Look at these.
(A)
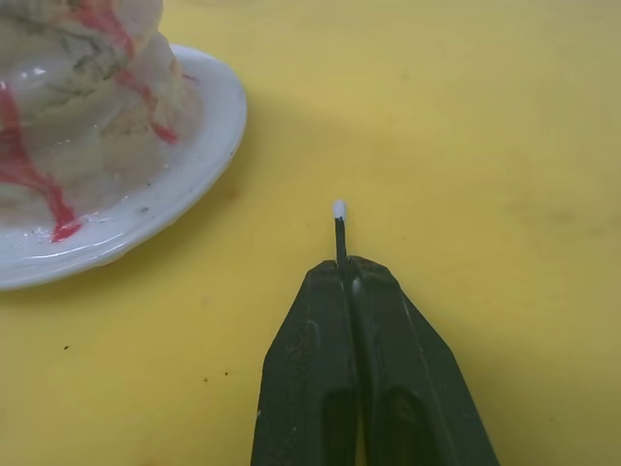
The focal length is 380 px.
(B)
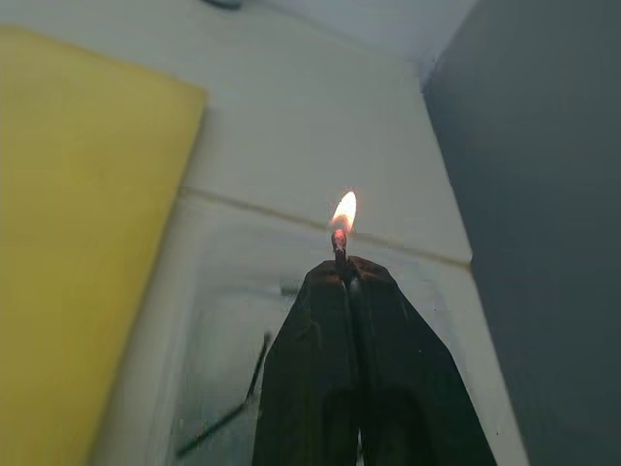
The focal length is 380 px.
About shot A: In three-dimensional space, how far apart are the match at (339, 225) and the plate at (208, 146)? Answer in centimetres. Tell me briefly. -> My estimate is 5.0 cm.
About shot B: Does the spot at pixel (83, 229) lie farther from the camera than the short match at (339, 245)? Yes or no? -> Yes.
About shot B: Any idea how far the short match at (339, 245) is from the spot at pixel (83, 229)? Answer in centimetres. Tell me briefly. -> Roughly 17.5 cm in a straight line.
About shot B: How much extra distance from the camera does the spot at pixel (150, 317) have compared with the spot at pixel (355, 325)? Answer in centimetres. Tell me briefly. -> About 13.1 cm further away.
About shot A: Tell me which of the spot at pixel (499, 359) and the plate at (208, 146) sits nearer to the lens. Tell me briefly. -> The spot at pixel (499, 359) is closest.
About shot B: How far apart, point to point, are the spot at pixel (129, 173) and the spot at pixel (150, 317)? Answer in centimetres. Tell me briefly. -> Just about 10.1 cm.
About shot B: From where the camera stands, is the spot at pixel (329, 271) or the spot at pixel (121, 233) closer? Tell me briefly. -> The spot at pixel (329, 271) is closer to the camera.
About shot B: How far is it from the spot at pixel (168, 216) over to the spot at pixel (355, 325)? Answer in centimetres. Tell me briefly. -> Around 19.9 cm, point to point.
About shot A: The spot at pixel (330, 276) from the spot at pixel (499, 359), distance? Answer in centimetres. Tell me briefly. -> My estimate is 4.4 cm.
